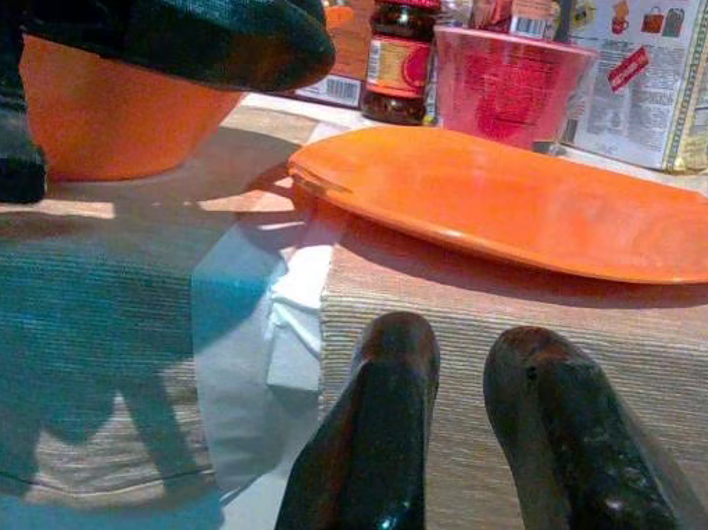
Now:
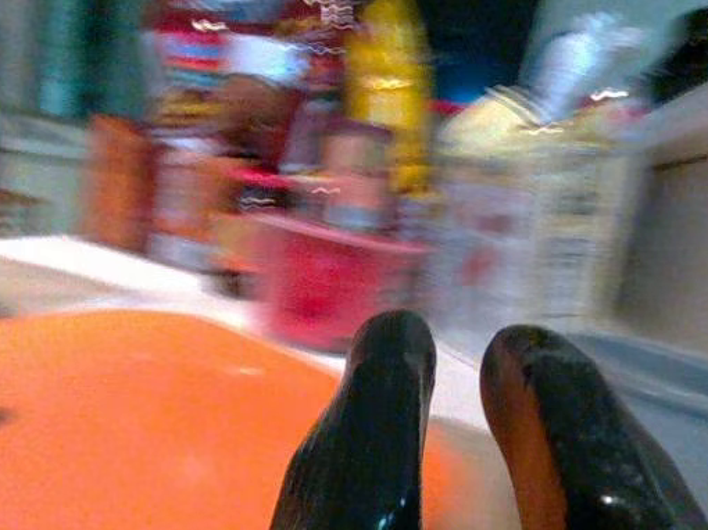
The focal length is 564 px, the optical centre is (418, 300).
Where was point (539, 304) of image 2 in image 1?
[693, 100]
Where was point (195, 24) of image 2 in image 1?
out of view
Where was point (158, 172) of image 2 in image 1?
hidden
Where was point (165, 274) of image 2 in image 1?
[311, 106]
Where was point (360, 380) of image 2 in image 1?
on the gripper
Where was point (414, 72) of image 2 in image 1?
out of view
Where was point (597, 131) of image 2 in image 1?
out of view
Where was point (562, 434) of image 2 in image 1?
on the gripper
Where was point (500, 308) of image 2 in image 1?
[655, 106]
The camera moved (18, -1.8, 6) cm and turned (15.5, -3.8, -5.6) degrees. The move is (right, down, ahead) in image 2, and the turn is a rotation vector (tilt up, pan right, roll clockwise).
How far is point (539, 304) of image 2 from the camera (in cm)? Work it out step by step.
Same point in image 1: (693, 100)
Lens distortion: small
Without the rotation = (693, 100) rotated by (-15.5, 3.8, 5.6) degrees = (736, 285)
Parallax in x = 736 - 539 = 197 px
Pixels from centre = 736 - 418 = 318 px
Depth = (focal length * move right - pixels from centre * move ahead) / parallax = (564 * 18 - 318 * 6) / 197 = (10152 - 1908) / 197 = 8244 / 197 = 41.8 cm
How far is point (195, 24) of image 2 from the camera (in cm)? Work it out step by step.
Same point in image 1: out of view, so can't triangulate
Estimated depth ~ 51.4 cm
